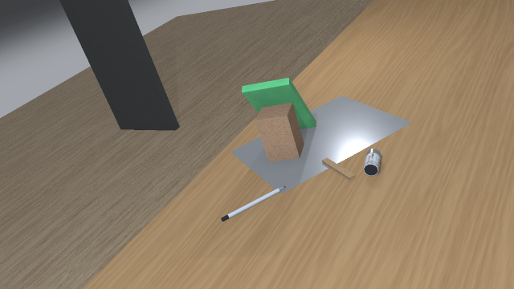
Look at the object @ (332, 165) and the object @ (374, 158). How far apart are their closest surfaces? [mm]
18

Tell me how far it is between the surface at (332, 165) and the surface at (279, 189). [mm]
113

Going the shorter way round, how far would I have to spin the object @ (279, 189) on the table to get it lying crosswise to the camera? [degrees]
25

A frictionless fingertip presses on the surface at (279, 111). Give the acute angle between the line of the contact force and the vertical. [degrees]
0

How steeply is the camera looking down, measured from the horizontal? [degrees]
27

